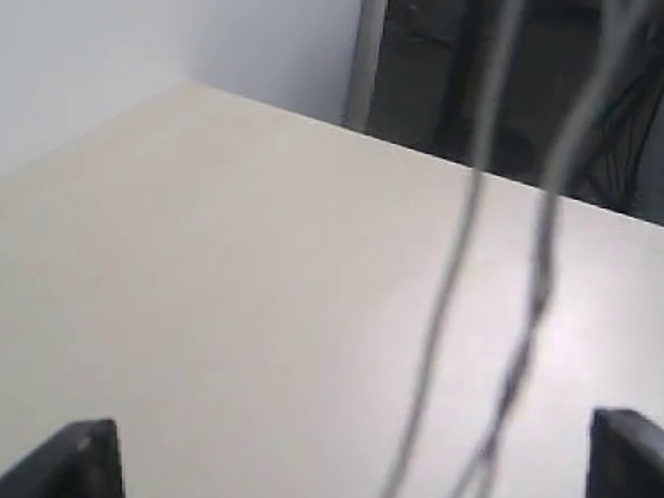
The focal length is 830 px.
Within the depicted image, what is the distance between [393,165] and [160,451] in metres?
0.447

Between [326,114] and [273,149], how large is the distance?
0.543 meters

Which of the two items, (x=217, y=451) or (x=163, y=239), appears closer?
(x=217, y=451)

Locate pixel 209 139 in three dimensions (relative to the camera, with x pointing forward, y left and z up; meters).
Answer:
(0.845, 0.124, 0.111)

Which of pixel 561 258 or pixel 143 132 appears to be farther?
pixel 143 132

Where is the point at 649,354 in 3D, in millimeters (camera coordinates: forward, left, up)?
(639, -244, -81)

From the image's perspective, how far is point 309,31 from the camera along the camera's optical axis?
3.929 ft

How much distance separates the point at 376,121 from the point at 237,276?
2264 millimetres

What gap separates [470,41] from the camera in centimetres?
261.4

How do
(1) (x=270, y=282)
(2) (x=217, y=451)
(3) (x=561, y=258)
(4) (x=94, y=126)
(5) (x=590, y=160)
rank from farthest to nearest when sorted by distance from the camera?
1. (5) (x=590, y=160)
2. (4) (x=94, y=126)
3. (3) (x=561, y=258)
4. (1) (x=270, y=282)
5. (2) (x=217, y=451)

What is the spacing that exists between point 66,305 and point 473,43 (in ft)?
7.270

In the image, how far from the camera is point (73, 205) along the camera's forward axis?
2.314 feet

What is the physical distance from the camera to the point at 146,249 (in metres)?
0.665

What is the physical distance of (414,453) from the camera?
0.519 meters

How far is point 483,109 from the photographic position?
108.10 inches

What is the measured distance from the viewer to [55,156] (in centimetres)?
77.3

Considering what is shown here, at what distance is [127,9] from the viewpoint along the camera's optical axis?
0.812m

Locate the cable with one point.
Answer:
(441,304)
